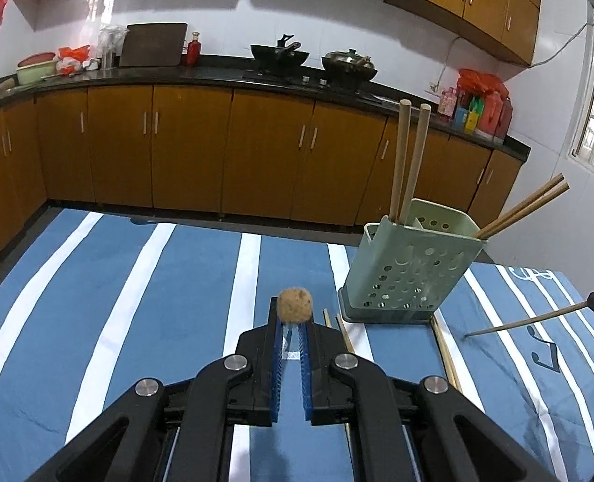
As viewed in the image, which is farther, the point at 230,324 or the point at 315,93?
the point at 315,93

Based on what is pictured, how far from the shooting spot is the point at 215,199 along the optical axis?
146.0cm

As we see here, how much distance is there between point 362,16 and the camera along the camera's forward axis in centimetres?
140.4

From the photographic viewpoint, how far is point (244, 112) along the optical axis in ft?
3.968

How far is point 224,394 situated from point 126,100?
56.77 inches

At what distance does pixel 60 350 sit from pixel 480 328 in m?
0.536

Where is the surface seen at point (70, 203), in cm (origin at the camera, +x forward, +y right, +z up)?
(133.3, -135.5, 21.3)

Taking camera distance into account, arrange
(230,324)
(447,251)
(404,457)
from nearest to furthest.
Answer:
(404,457) < (447,251) < (230,324)

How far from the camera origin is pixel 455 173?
60.12 inches

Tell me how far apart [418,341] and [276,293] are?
7.43 inches

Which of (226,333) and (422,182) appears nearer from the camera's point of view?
(226,333)

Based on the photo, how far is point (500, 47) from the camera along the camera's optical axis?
128.7 centimetres

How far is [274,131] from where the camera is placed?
1.285m

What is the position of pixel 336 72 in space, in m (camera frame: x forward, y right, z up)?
(1.363, 0.221, 0.909)

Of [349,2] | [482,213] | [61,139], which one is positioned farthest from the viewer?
[482,213]

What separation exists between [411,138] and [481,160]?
0.556 m

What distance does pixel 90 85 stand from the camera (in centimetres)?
96.8

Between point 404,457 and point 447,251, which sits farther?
point 447,251

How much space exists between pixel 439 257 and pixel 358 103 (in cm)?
119.1

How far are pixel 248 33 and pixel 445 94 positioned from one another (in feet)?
4.659

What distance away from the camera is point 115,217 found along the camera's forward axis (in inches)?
15.29

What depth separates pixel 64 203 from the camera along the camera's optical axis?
1.324 m

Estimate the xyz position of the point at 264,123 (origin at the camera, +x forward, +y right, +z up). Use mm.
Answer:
(1254, -147, 543)
